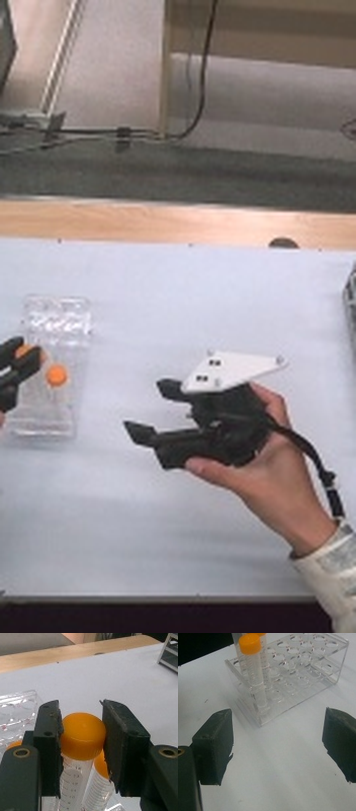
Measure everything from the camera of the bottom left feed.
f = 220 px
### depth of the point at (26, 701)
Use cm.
22.9

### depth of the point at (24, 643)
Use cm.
205.6

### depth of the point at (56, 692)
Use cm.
37.2

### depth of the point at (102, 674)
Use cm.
44.6

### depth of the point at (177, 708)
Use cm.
40.4

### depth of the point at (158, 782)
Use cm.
7.0

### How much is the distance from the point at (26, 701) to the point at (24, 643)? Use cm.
205.0

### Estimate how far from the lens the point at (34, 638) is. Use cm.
217.3

